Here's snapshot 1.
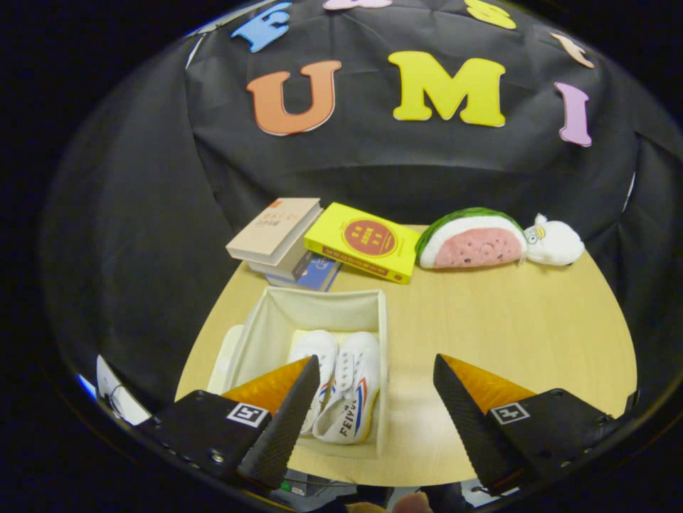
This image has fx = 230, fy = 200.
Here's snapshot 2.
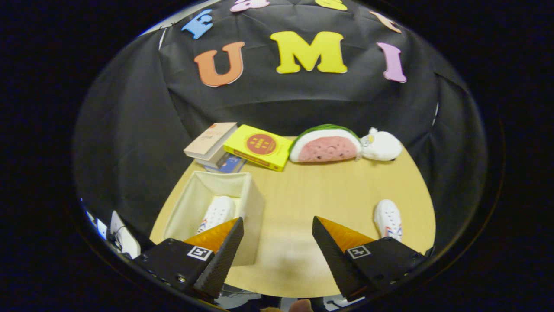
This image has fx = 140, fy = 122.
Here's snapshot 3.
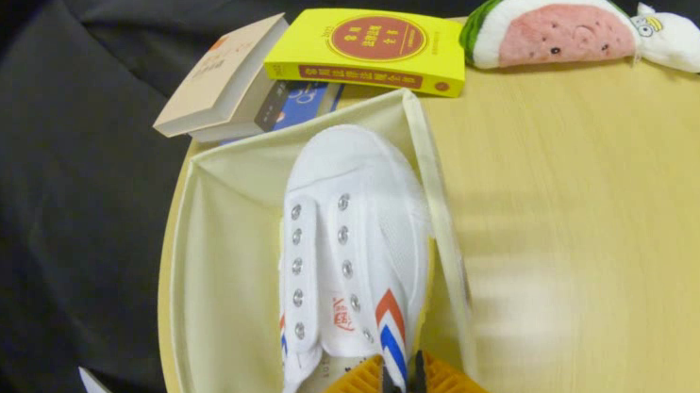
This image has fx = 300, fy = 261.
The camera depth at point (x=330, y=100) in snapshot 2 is 26.1 inches.
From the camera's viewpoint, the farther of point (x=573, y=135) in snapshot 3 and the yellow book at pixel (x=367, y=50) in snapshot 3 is the yellow book at pixel (x=367, y=50) in snapshot 3.
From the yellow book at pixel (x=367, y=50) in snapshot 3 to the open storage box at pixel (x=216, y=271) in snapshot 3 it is 13.9 inches.
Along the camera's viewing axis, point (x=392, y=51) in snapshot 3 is 14.5 inches out.
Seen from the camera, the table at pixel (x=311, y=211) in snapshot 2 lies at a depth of 15.5 inches.
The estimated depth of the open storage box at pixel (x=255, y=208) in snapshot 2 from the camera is 13.7 inches.
